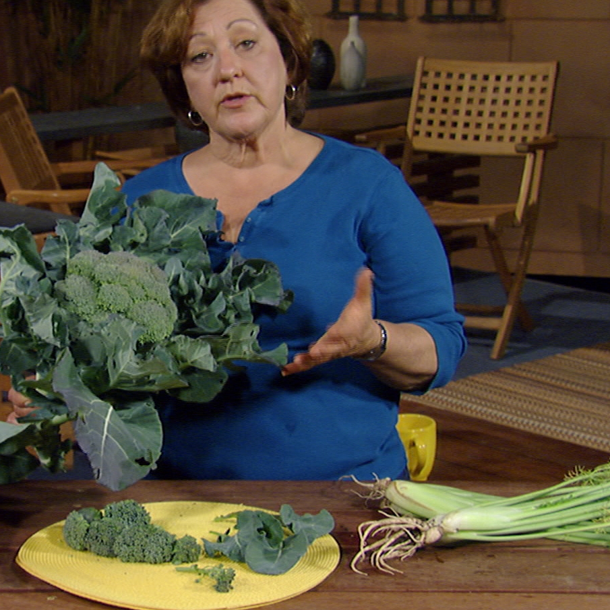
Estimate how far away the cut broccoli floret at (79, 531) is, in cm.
129.0
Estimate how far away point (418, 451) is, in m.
2.064
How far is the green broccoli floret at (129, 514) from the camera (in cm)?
129.7
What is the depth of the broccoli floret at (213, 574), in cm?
119.7
